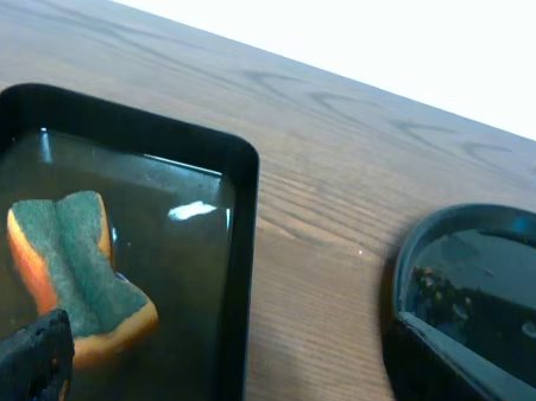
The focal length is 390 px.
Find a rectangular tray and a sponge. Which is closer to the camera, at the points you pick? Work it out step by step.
Rectangular tray: at (54, 142), depth ≈ 30.0 cm
Sponge: at (58, 235), depth ≈ 20.7 cm
Comparison: 20.7 < 30.0
Closer to the camera: sponge
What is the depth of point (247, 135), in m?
0.383
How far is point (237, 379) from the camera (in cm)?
17.9
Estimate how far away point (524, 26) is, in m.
0.479
